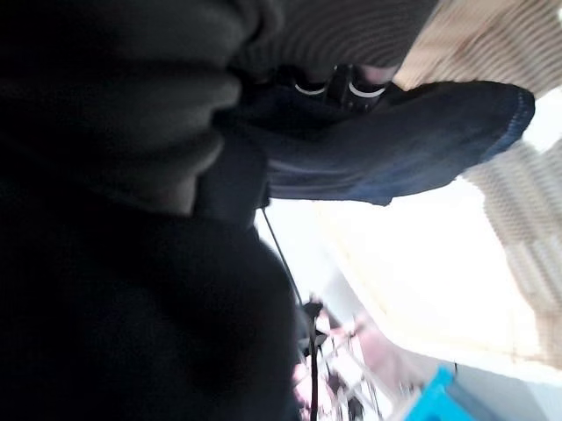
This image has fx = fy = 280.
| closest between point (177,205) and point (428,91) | point (177,205) |
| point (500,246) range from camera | 0.31 m |
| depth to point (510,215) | 0.28 m |
